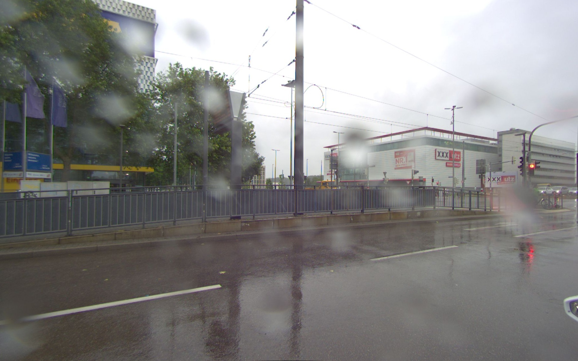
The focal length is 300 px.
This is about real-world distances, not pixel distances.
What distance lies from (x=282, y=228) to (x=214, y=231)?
189cm

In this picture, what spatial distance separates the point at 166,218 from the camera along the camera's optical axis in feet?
24.0

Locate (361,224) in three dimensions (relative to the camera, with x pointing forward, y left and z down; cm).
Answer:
(991, -235, 134)

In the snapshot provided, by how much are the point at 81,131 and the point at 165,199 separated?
28951 mm

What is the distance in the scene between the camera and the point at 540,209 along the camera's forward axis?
17624mm

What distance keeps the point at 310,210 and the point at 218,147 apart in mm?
29462

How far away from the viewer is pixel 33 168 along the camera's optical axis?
25.5 metres

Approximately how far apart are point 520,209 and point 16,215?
2177cm

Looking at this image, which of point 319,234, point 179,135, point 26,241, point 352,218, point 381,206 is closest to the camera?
point 26,241

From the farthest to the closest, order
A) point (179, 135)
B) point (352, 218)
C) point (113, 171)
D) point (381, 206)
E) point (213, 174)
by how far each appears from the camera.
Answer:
1. point (113, 171)
2. point (213, 174)
3. point (179, 135)
4. point (381, 206)
5. point (352, 218)

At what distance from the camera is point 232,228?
26.4 feet

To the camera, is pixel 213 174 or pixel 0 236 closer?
pixel 0 236

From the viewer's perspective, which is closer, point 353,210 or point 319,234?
point 319,234

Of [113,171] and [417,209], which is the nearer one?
[417,209]

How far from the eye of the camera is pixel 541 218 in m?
20.4

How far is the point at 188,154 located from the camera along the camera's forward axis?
121 feet

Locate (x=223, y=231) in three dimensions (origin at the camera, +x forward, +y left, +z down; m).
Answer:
(7.81, 1.77, 1.23)

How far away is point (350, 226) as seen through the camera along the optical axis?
31.4 feet

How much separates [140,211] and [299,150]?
5.00 meters

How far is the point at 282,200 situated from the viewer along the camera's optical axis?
908 cm

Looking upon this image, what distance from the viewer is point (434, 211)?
41.9ft

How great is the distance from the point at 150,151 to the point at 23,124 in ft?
38.5

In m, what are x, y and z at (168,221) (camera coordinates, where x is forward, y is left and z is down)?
(7.43, 3.07, 0.94)
